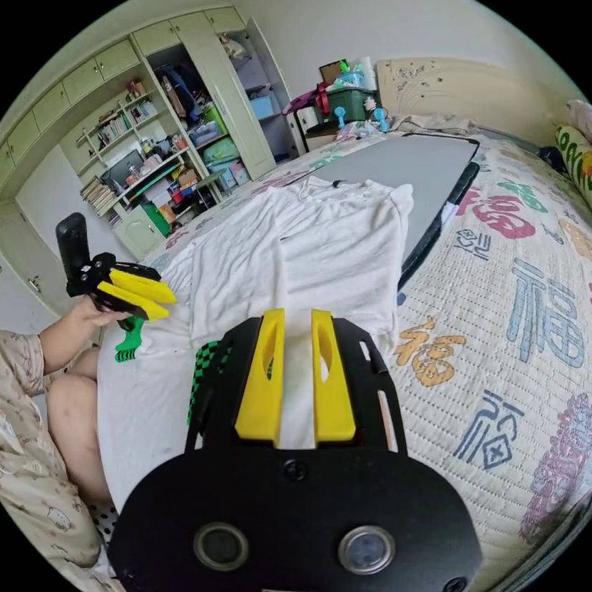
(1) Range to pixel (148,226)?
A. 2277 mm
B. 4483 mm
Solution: A. 2277 mm
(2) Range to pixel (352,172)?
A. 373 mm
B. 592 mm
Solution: B. 592 mm
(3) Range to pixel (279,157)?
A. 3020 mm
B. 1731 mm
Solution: A. 3020 mm
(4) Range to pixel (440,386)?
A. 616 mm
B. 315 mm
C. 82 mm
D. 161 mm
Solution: D. 161 mm
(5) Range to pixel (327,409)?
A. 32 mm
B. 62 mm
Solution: B. 62 mm
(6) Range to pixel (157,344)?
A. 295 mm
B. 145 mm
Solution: A. 295 mm
